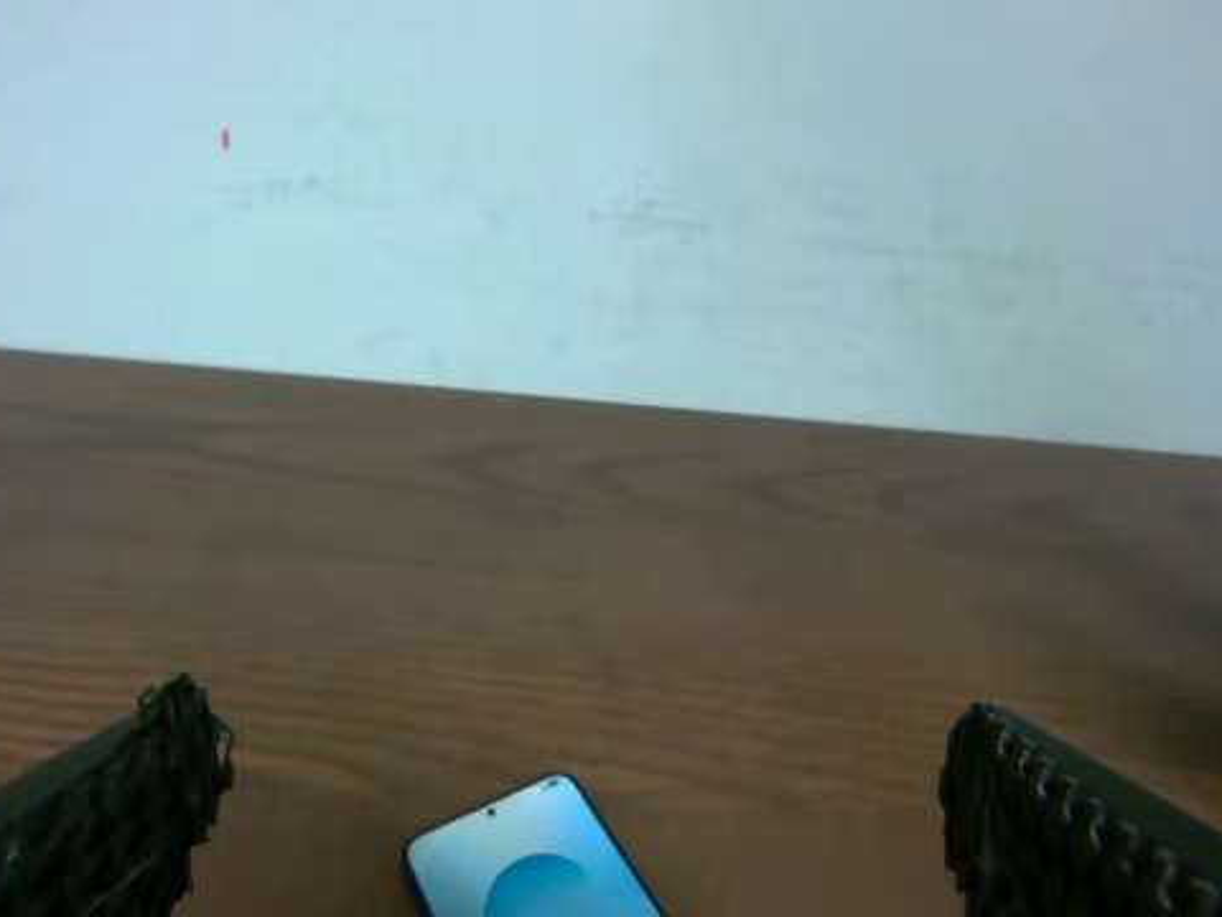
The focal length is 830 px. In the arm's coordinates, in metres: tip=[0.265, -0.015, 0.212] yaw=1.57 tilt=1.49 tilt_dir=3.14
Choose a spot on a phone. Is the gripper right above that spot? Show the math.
Phone: pixel (543, 857)
Going straight down, the gripper lands: below the image
Error right in the image ≈ 0.010 m
Error up in the image ≈ 0.126 m
Image right, in the arm's axes = (cos(yaw), sin(yaw)) = (cos(1.57), sin(1.57)) = (0.001, 1.000)
Image up, in the arm's axes = (-sin(yaw), cos(yaw)) = (-1.000, 0.001)
Move = error right × image right + error up × image up = 0.010 × (0.001, 1.000) + 0.126 × (-1.000, 0.001) = (-0.126, 0.010) m
New position = tip + move = (0.265, -0.015) + (-0.126, 0.010) = (0.139, -0.005) m
Length of the move = √((-0.126)² + 0.010²) = 0.126 m
Lined up (within 0.02 m)? 0.126 ≥ 0.02, so no
